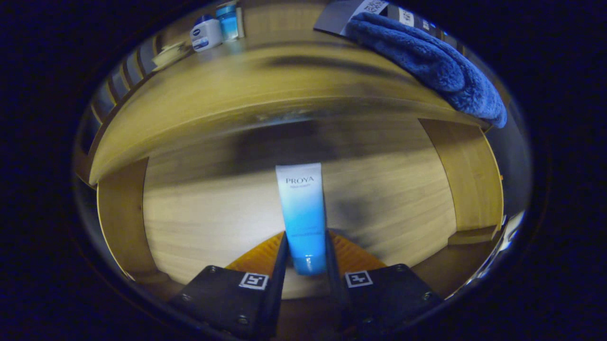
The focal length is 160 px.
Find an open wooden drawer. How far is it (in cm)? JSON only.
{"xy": [213, 213], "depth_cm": 14.2}
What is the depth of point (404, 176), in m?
0.163
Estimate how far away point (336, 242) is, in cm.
11.6
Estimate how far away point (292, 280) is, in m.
0.122
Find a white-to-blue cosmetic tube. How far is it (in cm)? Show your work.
Location: (302, 213)
Edges: (283, 221), (325, 217)
Span in the image = sqrt((325 - 283)^2 + (221 - 217)^2) = 42 px
Physical span: about 3.5 cm
Depth = focal length * physical span / span in the image = 160 * 3.5 / 42 = 13.3 cm
